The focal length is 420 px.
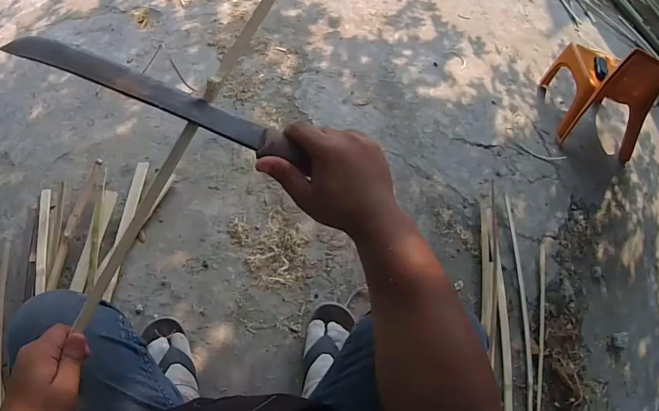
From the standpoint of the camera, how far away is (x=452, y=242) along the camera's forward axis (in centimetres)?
98.1

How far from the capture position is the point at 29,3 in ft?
3.697

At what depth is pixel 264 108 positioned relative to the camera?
104.5 cm

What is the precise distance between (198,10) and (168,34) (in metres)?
0.159

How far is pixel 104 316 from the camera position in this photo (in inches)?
15.76

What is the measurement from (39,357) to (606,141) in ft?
5.225

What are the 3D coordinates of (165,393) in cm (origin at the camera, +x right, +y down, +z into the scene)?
(-17.7, 22.1, 42.1)

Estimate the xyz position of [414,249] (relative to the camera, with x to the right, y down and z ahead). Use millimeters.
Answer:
(80, 39, 382)

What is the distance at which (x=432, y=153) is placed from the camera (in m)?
1.070

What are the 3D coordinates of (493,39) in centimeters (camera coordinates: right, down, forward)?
(63.6, -58.1, 135.6)

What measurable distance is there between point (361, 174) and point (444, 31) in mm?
1155

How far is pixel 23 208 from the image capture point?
0.763m

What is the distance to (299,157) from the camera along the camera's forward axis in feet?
1.284

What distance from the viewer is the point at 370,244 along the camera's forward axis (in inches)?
15.23

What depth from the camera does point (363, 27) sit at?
126.5 centimetres
